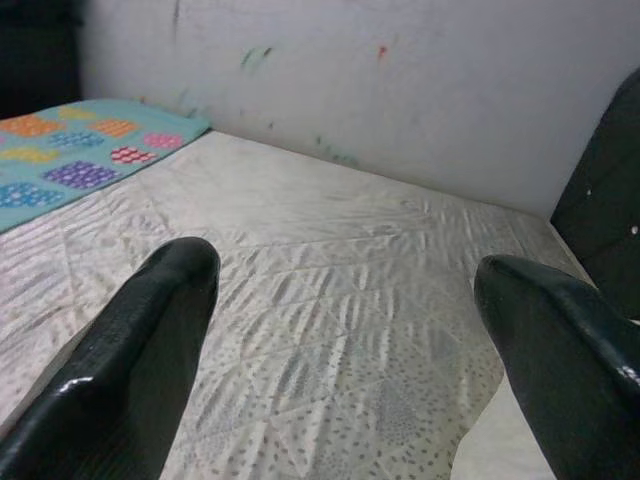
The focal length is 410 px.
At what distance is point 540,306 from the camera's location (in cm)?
7.7

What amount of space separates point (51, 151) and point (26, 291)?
580mm

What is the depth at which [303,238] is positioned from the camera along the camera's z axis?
3.001 ft

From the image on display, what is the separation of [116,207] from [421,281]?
669 millimetres

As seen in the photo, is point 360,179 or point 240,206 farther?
point 360,179

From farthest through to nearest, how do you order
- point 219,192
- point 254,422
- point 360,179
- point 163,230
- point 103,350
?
point 360,179 → point 219,192 → point 163,230 → point 254,422 → point 103,350

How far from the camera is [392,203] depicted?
1197mm

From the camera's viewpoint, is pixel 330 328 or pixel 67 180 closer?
pixel 330 328

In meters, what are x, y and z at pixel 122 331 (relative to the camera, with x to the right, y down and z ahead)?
(-0.031, 0.014, 0.063)

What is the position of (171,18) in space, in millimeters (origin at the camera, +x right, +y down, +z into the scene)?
(-515, -744, 1375)

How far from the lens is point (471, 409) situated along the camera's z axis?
0.584m

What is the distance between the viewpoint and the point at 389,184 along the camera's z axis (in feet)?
4.355

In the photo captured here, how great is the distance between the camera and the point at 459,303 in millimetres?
815

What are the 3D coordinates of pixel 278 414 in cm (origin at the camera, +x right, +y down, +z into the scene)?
(-5.7, 21.9, 51.0)

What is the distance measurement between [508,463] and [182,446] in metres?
0.337

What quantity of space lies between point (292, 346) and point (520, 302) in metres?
0.560

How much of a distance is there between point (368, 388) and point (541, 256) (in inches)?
28.92

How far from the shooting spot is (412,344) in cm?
67.8

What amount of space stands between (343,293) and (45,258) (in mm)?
516

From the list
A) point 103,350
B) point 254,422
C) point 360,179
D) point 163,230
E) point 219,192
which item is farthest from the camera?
point 360,179

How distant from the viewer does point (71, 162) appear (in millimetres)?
1014

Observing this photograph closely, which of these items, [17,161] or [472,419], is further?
[17,161]

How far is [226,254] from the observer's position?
79.8cm
